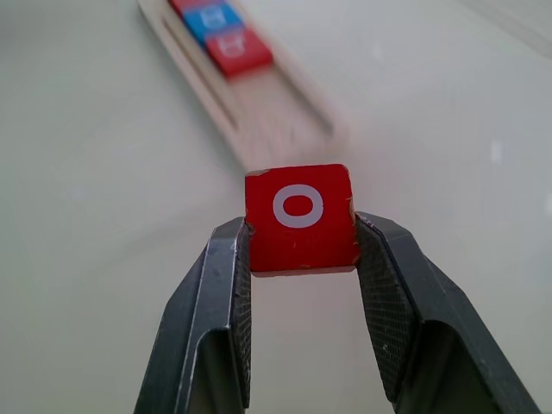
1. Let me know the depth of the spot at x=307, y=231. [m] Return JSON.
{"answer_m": 0.097}
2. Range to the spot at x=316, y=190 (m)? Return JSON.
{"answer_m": 0.103}
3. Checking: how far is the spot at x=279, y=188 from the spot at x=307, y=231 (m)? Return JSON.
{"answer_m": 0.017}
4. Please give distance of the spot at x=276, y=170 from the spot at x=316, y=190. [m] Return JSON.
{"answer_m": 0.014}
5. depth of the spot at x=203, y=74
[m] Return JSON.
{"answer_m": 0.191}
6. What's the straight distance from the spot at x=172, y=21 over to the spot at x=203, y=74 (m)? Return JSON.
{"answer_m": 0.054}
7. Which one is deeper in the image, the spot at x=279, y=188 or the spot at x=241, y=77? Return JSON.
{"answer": "spot at x=241, y=77"}
